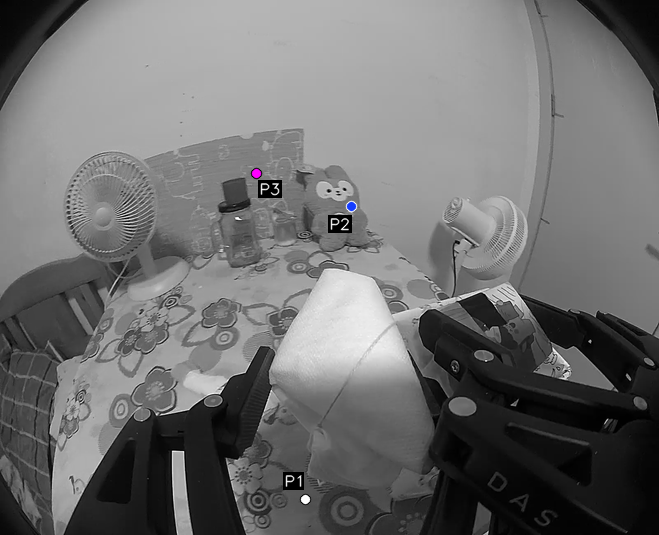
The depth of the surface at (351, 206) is 571 millimeters.
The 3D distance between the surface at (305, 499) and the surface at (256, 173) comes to 644 millimeters.
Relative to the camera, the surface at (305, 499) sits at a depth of 175 millimeters.
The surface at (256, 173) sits 570 millimeters from the camera.
